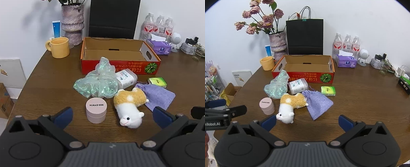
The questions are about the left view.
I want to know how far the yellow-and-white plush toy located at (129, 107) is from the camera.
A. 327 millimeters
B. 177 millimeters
A. 327 millimeters
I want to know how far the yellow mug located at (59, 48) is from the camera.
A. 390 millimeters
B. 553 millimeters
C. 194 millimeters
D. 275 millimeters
B. 553 millimeters
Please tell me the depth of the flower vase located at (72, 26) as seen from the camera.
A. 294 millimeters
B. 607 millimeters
B. 607 millimeters
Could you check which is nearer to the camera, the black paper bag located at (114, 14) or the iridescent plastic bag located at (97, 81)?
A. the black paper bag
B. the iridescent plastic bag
B. the iridescent plastic bag
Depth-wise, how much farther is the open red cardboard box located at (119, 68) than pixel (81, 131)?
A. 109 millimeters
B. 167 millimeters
B. 167 millimeters
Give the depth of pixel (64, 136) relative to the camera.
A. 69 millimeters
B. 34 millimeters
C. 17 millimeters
A. 69 millimeters
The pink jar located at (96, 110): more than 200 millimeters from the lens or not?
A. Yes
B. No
A. Yes
